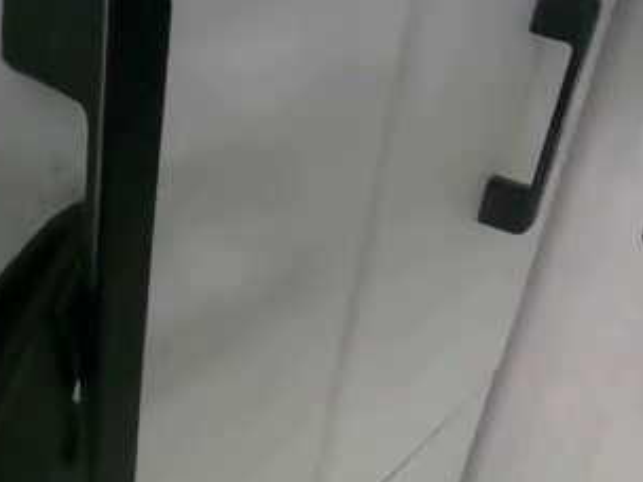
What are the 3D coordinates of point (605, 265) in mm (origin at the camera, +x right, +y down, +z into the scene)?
(197, 17, 476)

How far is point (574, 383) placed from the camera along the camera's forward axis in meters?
0.510

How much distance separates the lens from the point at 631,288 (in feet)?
1.546

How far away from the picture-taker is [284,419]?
26.4 centimetres

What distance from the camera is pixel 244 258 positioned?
20.7 cm

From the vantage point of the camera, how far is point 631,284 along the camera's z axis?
0.470 metres

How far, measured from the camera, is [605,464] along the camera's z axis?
0.512m

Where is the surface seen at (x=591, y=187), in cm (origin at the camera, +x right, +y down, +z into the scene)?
(18.3, -3.6, 46.9)

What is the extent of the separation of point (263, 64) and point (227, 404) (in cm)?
10.9

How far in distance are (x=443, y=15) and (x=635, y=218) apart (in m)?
0.271

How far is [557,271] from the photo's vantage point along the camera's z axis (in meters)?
0.498

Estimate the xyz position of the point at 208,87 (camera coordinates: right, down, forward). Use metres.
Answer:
(-0.028, -0.037, 0.172)

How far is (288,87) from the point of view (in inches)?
7.76

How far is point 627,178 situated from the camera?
0.455 metres

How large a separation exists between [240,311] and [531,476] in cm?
42.2
